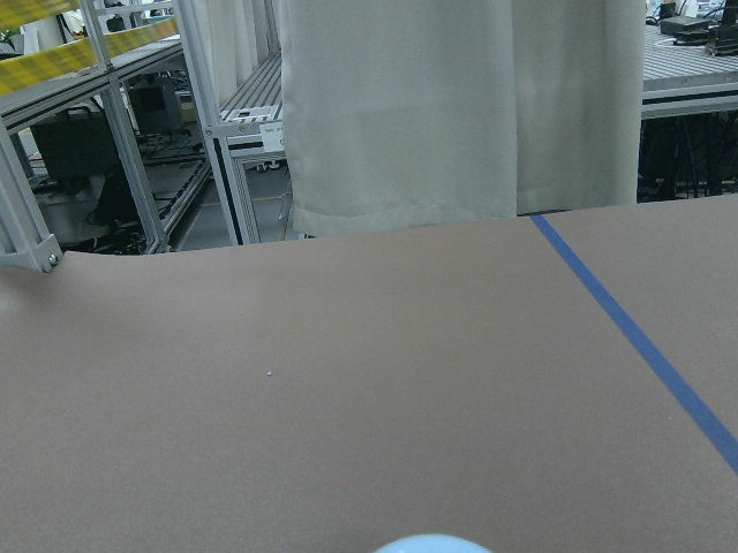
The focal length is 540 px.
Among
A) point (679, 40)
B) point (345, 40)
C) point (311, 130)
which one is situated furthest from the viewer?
point (679, 40)

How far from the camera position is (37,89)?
5.039ft

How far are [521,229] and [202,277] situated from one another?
0.796ft

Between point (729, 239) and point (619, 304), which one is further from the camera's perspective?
point (729, 239)

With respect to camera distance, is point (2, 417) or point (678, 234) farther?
point (678, 234)

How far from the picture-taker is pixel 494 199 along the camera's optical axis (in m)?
0.961

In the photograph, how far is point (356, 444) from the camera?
240mm

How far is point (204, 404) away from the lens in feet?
0.899

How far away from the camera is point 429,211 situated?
1.005 m

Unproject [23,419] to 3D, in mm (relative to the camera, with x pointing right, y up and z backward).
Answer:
(-179, -73, -277)

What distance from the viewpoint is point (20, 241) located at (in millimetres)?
382

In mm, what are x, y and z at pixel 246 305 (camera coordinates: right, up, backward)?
(-81, -18, -354)

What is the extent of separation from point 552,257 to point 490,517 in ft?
0.702

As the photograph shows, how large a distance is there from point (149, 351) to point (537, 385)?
0.726 feet

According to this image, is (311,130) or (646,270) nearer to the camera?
(646,270)

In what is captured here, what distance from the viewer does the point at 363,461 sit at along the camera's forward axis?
231 millimetres

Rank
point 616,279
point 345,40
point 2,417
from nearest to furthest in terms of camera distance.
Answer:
point 2,417, point 616,279, point 345,40

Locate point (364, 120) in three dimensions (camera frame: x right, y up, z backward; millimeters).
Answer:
(-7, 273, -921)

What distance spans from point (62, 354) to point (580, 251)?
343mm

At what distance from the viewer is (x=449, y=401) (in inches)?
10.15

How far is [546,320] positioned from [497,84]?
66.0 centimetres

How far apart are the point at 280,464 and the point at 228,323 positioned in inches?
5.02

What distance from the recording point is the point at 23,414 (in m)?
0.280
